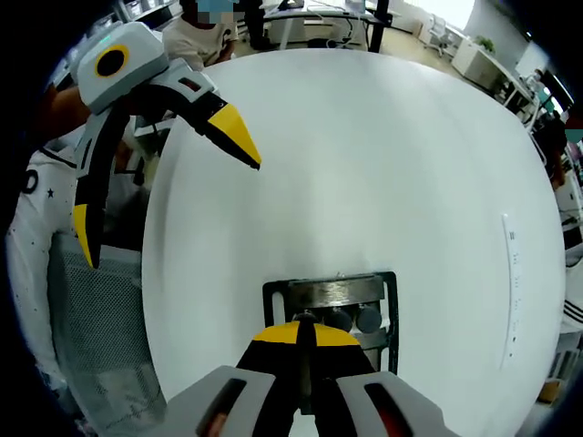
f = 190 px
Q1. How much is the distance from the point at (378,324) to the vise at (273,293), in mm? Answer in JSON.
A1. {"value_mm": 105}

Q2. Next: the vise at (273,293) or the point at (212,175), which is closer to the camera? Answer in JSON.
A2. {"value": "vise at (273,293)"}

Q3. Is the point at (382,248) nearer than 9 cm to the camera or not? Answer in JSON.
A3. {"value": false}

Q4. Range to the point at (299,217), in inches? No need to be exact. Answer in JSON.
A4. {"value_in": 8}

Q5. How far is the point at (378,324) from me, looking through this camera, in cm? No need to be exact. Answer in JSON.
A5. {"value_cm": 12}

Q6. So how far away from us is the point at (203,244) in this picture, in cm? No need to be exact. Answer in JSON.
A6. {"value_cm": 20}

